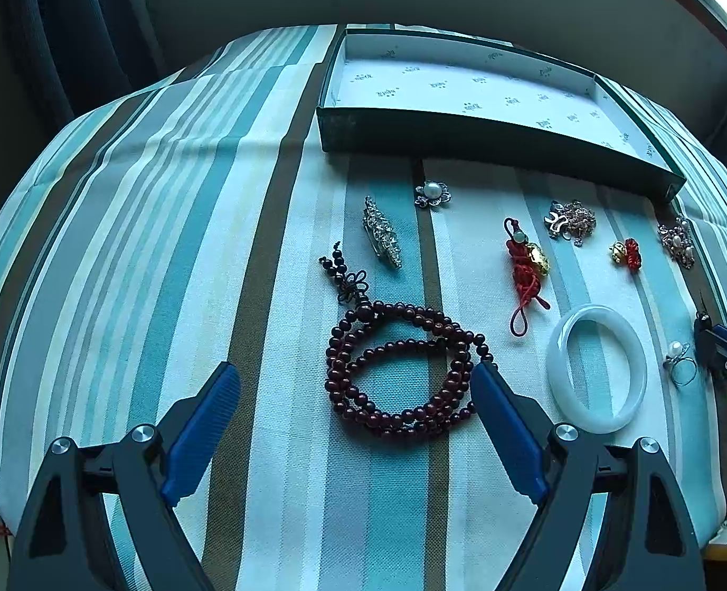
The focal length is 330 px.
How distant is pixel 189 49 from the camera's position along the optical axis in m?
0.572

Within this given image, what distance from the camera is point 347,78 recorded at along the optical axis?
0.853 ft

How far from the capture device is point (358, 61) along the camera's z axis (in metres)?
0.284

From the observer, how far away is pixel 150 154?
210 mm

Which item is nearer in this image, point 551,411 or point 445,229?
point 551,411

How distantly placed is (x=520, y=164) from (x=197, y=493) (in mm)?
268

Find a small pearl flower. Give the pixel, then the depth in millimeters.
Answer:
(432,194), 178 millimeters

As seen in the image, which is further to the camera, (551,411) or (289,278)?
(289,278)

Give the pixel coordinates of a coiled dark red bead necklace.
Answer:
(399, 367)

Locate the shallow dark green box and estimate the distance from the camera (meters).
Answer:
(489, 137), 0.180 meters

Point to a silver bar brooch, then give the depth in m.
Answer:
[383, 233], 0.161 m

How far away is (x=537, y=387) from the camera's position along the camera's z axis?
13.0 centimetres

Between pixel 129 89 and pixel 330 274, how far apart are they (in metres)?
0.785

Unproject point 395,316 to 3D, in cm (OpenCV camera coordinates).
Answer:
(1.4, 0.9, 14.2)

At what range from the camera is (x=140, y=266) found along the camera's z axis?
0.520 feet

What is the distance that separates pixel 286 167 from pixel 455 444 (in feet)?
0.612

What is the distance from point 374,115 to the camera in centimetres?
17.2

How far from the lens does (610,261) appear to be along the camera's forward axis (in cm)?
16.6

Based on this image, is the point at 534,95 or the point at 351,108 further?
the point at 534,95

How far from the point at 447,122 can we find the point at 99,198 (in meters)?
0.268

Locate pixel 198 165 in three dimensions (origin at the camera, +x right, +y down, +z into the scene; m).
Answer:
(-0.120, -0.094, 0.201)
